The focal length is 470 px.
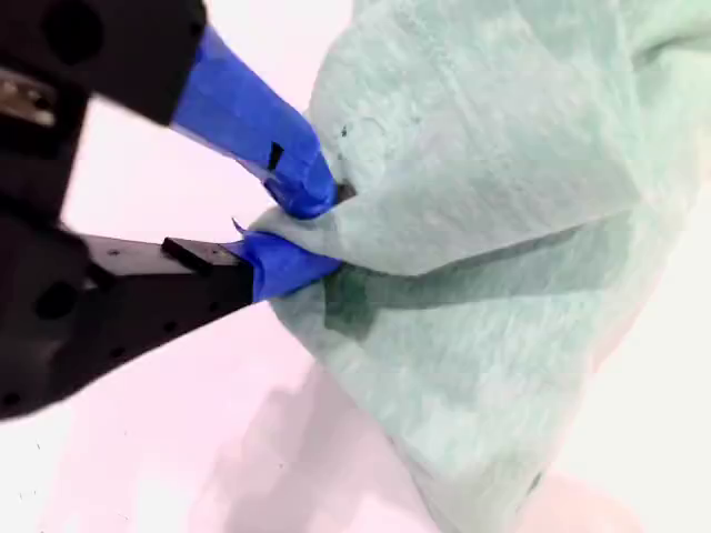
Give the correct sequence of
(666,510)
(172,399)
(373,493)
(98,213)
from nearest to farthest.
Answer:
(666,510)
(373,493)
(172,399)
(98,213)

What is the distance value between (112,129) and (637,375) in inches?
13.97

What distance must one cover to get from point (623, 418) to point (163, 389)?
21.0cm

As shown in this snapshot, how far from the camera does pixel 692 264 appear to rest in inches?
5.41

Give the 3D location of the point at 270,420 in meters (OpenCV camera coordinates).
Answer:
(-0.046, 0.076, 0.203)

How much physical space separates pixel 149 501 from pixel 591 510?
0.195m

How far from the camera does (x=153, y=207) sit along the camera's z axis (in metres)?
0.285

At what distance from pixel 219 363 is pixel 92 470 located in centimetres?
9.9

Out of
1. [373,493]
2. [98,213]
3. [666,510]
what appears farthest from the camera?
[98,213]

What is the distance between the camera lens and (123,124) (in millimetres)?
335

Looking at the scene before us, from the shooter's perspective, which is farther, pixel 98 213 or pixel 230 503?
pixel 98 213

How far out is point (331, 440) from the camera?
0.602 feet

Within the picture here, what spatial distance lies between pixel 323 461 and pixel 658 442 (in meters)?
0.113

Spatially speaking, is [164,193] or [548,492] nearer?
[548,492]

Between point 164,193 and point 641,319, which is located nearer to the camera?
point 641,319

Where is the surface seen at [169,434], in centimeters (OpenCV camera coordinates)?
(-10.1, 9.4, 23.4)

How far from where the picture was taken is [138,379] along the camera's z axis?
259 millimetres

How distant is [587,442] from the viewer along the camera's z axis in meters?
0.139

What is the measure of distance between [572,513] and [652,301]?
0.069 metres

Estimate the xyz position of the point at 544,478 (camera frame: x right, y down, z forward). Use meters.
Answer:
(0.048, 0.071, 0.142)

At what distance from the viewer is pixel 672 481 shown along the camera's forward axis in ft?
0.416

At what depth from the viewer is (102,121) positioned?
352 millimetres

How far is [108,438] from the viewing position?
25.5cm
